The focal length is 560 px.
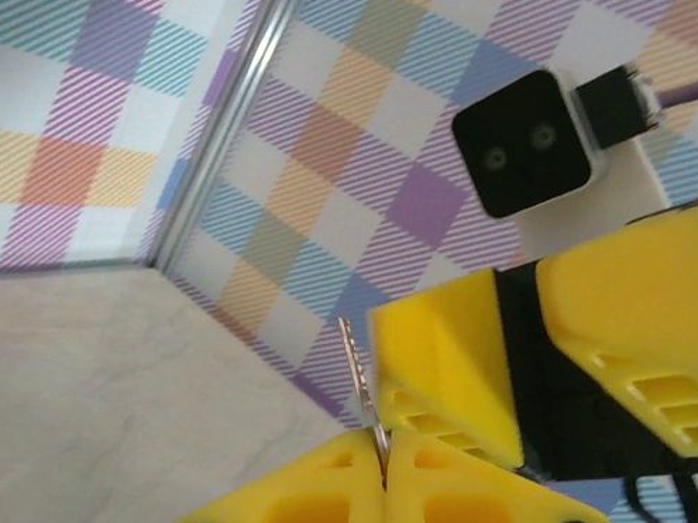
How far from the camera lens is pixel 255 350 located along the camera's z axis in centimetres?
86.3

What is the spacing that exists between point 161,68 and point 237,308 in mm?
363

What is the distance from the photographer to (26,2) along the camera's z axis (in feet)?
1.81

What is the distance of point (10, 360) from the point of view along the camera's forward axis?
552mm

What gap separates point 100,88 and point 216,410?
1.324 ft

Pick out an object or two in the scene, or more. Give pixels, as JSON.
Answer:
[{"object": "key", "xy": [358, 388]}]

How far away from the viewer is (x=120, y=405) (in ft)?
1.87

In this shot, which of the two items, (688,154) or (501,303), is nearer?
(501,303)

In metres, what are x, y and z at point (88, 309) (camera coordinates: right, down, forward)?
(-0.315, 0.058, 0.687)

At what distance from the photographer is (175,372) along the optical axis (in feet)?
2.16

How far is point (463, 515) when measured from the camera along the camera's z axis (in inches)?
2.80

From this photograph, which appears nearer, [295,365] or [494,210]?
[494,210]

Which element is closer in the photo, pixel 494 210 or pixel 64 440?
pixel 494 210

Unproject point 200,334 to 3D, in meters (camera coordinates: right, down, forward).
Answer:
(-0.199, 0.099, 0.762)

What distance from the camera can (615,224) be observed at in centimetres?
17.8

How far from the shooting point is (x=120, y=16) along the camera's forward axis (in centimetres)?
63.8

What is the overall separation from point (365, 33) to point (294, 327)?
1.421 ft

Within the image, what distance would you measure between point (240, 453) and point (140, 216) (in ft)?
1.38
